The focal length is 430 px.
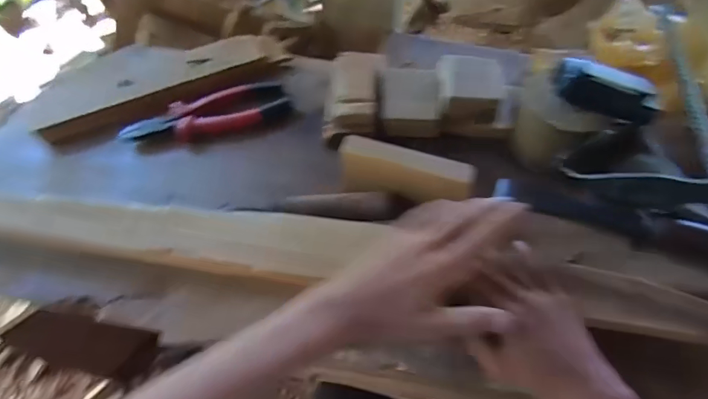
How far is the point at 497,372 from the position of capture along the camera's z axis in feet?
1.086

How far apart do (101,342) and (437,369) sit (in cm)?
73.0

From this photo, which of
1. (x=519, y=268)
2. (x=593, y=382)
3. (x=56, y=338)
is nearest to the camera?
(x=593, y=382)

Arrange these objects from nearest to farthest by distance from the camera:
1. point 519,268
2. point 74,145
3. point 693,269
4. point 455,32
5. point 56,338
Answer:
point 519,268
point 693,269
point 74,145
point 56,338
point 455,32

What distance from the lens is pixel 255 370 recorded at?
279 millimetres

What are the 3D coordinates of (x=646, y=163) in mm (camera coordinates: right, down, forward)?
(295, -36, 412)

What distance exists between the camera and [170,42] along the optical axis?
2.213 ft

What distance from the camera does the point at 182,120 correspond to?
50.0 cm

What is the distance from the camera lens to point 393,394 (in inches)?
17.24

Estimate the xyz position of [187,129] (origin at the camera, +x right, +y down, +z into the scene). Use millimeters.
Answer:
(-184, -79, 492)

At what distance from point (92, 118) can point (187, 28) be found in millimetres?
245

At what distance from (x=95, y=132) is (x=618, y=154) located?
586mm

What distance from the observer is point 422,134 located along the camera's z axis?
48.3 centimetres

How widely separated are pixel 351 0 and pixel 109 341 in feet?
2.516

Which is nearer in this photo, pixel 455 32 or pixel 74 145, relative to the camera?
pixel 74 145

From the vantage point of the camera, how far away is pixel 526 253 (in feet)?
1.214

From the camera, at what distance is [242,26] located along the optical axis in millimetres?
768

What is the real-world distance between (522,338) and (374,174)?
0.626 ft

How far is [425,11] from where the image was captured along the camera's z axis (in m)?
2.160

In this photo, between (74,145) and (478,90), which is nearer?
(478,90)

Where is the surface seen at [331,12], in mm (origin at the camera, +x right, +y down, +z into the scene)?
(-39, -335, 763)

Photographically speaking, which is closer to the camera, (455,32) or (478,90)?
(478,90)

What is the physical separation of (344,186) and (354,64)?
0.569 ft
